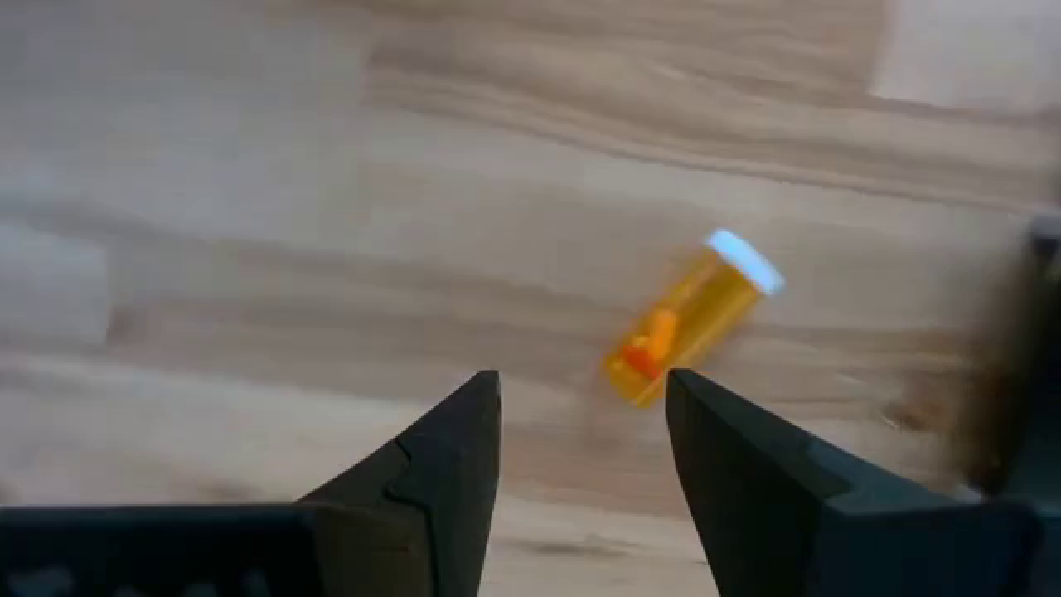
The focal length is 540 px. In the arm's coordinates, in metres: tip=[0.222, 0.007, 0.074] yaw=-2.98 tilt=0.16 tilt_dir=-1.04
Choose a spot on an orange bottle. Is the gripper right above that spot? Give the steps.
Orange bottle: at (688, 319)
Going straight down, the gripper lands at: (584, 299)
Offset right in the image ≈ 0.037 m
Offset up in the image ≈ -0.007 m
Image right, in the arm's axes = (cos(yaw), sin(yaw)) = (cos(-2.98), sin(-2.98)) = (-0.987, -0.161)
Image up, in the arm's axes = (-sin(yaw), cos(yaw)) = (0.161, -0.987)
Move = offset right × image right + offset up × image up = 0.037 × (-0.987, -0.161) + (-0.007) × (0.161, -0.987) = (-0.038, 0.001) m
Target = tip + move = (0.222, 0.007) + (-0.038, 0.001) = (0.184, 0.008) m
Length of the move = √((-0.038)² + 0.001²) = 0.038 m
Lined up (within 0.02 m)? 0.038 ≥ 0.02, so no
